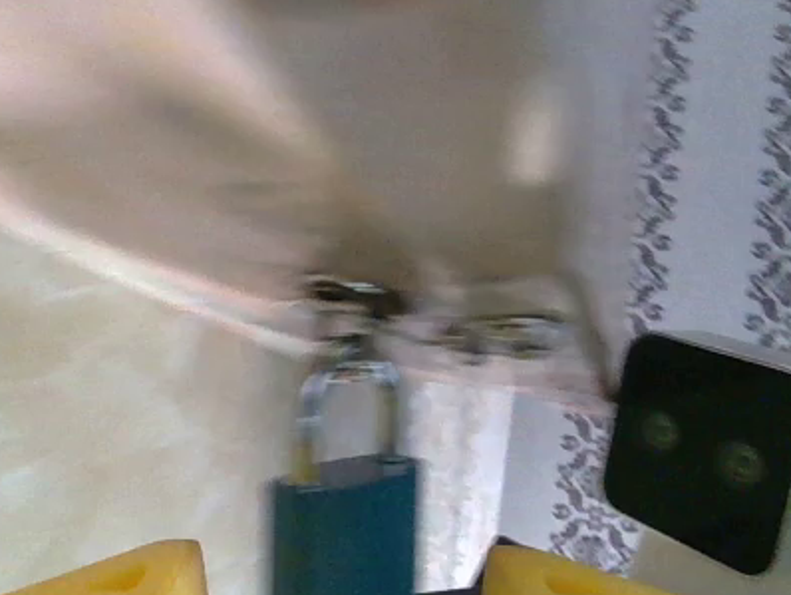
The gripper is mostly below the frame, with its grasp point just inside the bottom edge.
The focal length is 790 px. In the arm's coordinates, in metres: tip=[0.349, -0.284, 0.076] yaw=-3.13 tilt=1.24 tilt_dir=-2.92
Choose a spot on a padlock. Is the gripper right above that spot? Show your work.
Padlock: at (342, 554)
Where the gripper would land: (301, 573)
Gap right in the picture ≈ 0.005 m
Gap up in the picture ≈ 0.000 m
Picture right, in the arm's axes = (cos(yaw), sin(yaw)) = (cos(-3.13), sin(-3.13)) = (-1.000, -0.012)
Picture up, in the arm's axes = (-sin(yaw), cos(yaw)) = (0.012, -1.000)
Move = gap right × picture right + gap up × picture up = 0.005 × (-1.000, -0.012) + 0.000 × (0.012, -1.000) = (-0.005, 0.000) m
New position = tip + move = (0.349, -0.284) + (-0.005, 0.000) = (0.344, -0.284) m
Length of the move = √((-0.005)² + 0.000²) = 0.005 m
Lined up (within 0.02 m)? 0.005 < 0.02, so yes
